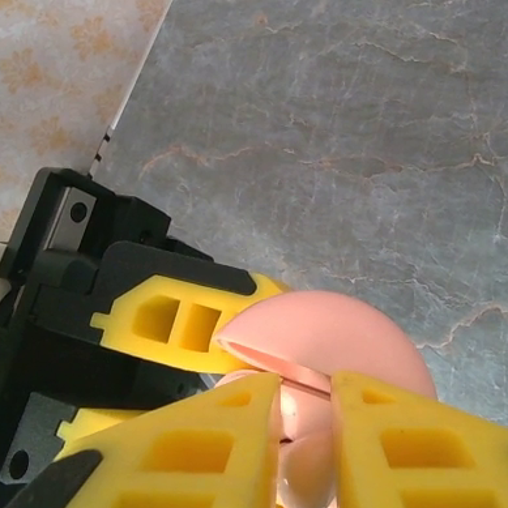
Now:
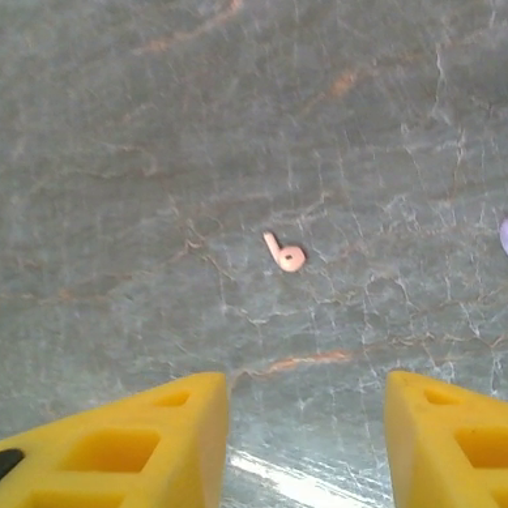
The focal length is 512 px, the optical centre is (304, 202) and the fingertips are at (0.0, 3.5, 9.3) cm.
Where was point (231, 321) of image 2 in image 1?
[500, 253]
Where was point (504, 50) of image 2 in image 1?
out of view
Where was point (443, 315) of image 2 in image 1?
out of view
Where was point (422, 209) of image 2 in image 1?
out of view
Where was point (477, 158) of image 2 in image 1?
out of view
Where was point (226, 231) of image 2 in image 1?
out of view
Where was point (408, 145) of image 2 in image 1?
out of view
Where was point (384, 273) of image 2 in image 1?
out of view
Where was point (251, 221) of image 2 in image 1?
out of view
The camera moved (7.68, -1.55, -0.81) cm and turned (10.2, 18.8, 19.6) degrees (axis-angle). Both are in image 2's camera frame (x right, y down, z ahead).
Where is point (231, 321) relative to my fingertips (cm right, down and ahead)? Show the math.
In image 1: (500, 253)
Lens distortion: small
Corrected for the turn = (500, 253) rotated by (-10.2, -18.8, -19.6) degrees = (349, 301)
Disparity in x = 349 - 231 = 118 px
Pixels from centre = 349 - 304 = 45 px
Depth = (focal length · move right - pixels from centre · move ahead) / disparity = (512 · 7.68 - 45 · (-0.81)) / 118 = (3932.16 - (-36.45)) / 118 = 3968.61 / 118 = 33.6 cm
Right of the camera = (x - centre x) · depth / focal length = (231 - 304) · 33.6 / 512 = -4.8 cm
Down from the camera = (y - centre y) · depth / focal length = (321 - 202) · 33.6 / 512 = 7.8 cm
Offset = (right, down, depth) - fingertips = (-4.8, 7.8, 33.6) - (0.0, 3.5, 9.3) = (-4.8, 4.3, 24.3) cm
If I closed now, would that point be between the fingertips? no
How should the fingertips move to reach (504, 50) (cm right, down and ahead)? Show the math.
In image 1: out of view, so can't triangulate
Estimated depth ≈ 28.8 cm
Right of the camera ≈ 11.4 cm
Down from the camera ≈ -8.6 cm
Offset = (right, down, depth) - fingertips = (11.4, -8.6, 28.8) - (0.0, 3.5, 9.3) = (11.4, -12.1, 19.5) cm
If I closed now, would that point be between the fingertips? no
